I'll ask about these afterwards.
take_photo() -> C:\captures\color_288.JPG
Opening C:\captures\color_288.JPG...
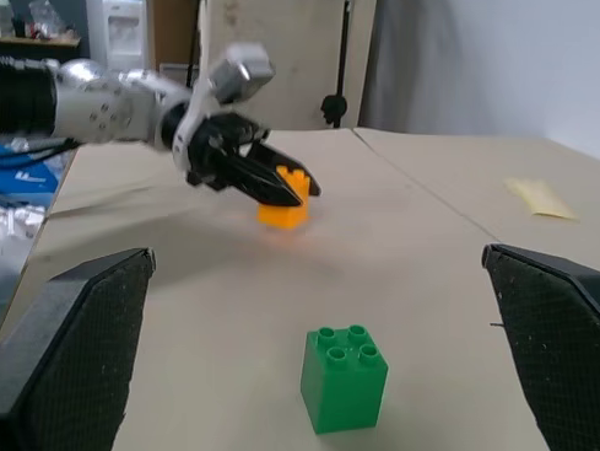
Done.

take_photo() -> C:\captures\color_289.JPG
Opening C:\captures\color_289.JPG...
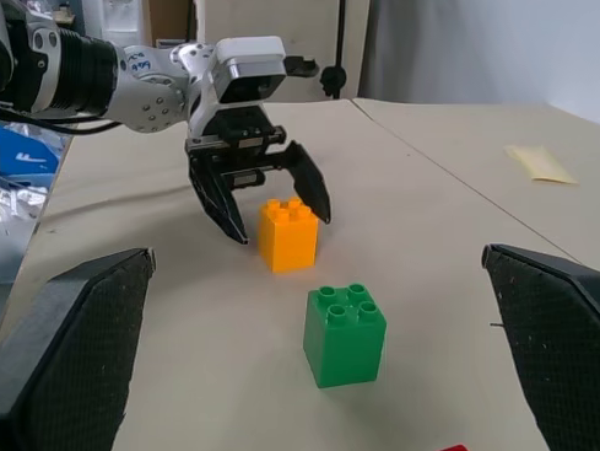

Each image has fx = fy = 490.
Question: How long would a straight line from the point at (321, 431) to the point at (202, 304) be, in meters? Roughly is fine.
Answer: 0.11 metres

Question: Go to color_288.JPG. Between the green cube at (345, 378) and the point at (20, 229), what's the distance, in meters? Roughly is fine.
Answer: 1.31 metres

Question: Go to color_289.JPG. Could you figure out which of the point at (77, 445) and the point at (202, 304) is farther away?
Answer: the point at (202, 304)

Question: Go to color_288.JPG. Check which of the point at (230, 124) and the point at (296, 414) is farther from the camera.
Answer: the point at (230, 124)

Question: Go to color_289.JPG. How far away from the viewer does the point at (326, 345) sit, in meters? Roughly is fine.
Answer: 0.23 metres

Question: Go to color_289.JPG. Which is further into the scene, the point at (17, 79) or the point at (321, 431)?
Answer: the point at (17, 79)

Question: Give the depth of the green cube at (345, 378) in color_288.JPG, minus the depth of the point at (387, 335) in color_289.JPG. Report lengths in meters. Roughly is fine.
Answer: -0.05 metres

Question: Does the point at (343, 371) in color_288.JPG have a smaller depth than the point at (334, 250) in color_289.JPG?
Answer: yes

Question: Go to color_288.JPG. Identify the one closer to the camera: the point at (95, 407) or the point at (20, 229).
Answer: the point at (95, 407)

